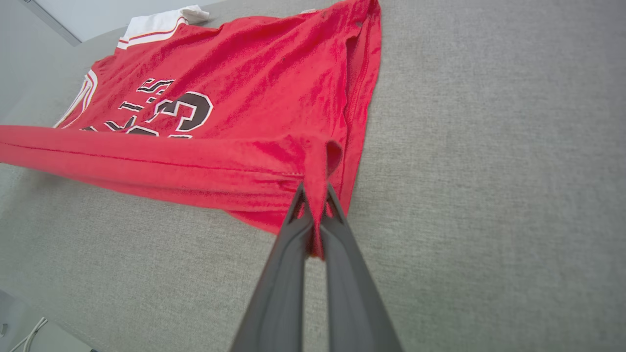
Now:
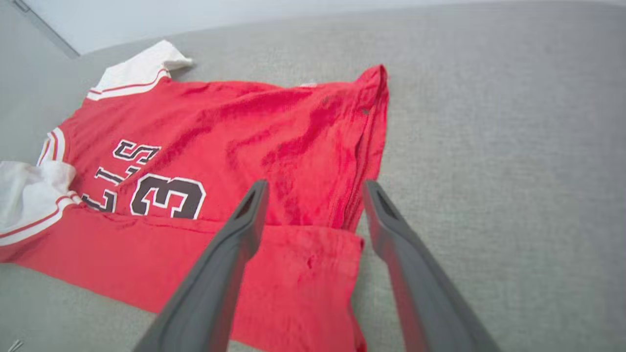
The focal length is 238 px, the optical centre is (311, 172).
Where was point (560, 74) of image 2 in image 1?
[568, 26]
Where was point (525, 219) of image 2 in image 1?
[524, 175]
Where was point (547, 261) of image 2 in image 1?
[547, 218]
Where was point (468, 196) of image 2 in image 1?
[463, 154]
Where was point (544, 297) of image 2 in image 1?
[543, 255]
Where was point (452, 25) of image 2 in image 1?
out of view
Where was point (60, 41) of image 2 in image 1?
[64, 31]
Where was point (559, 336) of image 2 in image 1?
[558, 295]
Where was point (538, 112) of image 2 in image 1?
[543, 66]
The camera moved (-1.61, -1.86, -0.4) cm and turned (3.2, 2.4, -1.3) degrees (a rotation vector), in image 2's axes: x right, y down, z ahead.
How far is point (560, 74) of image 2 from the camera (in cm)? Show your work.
Match in image 1: (568, 26)
Lens distortion: too large to triangulate
Estimated depth ≈ 21.1 cm
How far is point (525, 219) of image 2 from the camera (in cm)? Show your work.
Match in image 1: (524, 175)
Lens distortion: too large to triangulate
Estimated depth ≈ 15.6 cm
